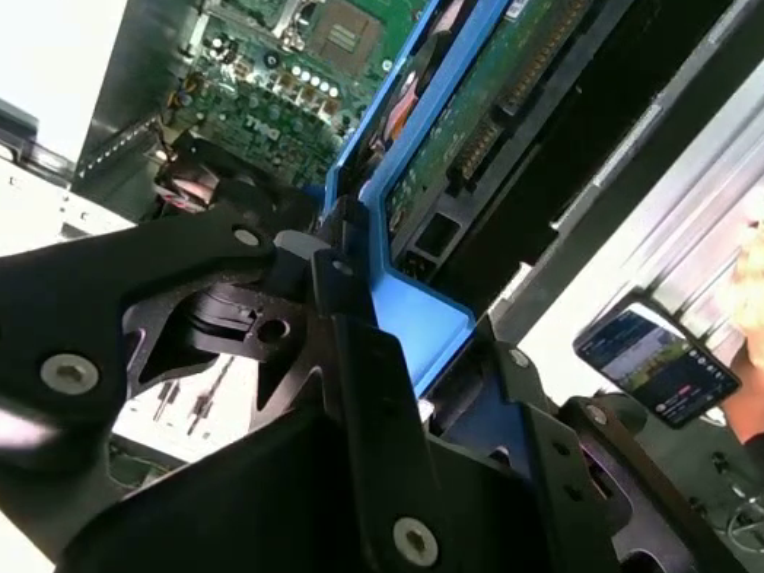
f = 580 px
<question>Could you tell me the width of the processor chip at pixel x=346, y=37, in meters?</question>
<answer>~0.041 m.</answer>
